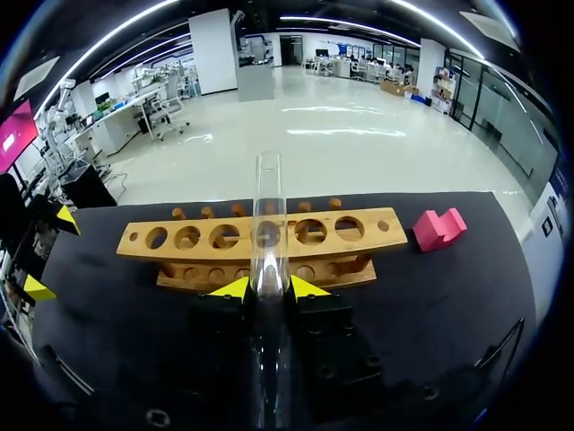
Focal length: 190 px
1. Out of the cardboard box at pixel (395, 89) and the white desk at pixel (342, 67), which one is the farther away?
The white desk.
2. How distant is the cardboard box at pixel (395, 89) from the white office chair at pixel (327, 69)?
2244 mm.
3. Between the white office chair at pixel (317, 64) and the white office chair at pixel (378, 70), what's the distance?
2111 mm.
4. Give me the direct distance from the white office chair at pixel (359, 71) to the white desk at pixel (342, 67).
630 mm.
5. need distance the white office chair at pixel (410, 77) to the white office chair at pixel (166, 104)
7031 mm.
